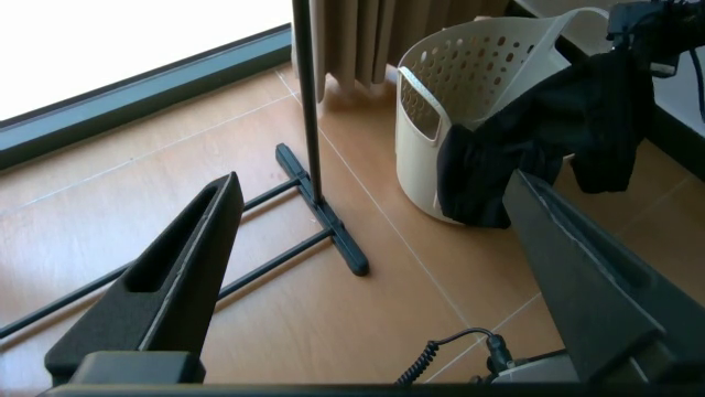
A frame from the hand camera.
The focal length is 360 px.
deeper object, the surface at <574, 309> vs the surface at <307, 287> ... surface at <307, 287>
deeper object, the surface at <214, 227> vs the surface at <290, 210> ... surface at <290, 210>
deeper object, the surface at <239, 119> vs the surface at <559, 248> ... surface at <239, 119>
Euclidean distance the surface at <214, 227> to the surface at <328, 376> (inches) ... 26.1
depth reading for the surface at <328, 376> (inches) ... 29.2
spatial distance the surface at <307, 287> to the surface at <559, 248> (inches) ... 28.7
